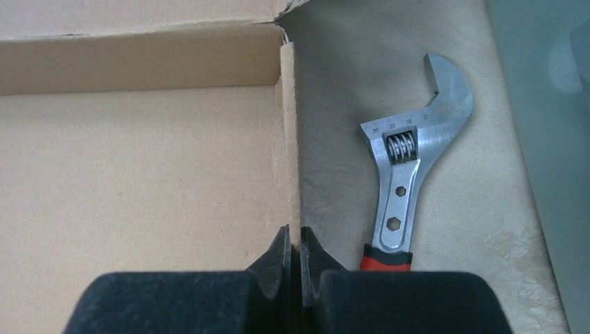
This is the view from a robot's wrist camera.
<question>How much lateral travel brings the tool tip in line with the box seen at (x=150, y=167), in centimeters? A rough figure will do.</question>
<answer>The TCP must translate sideways to align with the box seen at (x=150, y=167), by 10 centimeters left.</answer>
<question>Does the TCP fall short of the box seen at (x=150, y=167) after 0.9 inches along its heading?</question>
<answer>yes</answer>
